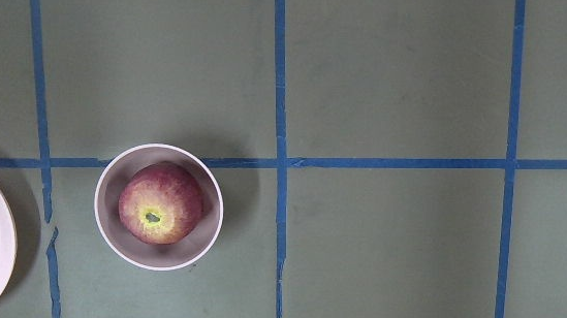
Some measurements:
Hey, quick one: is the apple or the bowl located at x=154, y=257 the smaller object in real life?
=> apple
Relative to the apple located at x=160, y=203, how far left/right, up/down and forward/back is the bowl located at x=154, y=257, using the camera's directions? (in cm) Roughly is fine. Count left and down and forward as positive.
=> +2, +5, +3
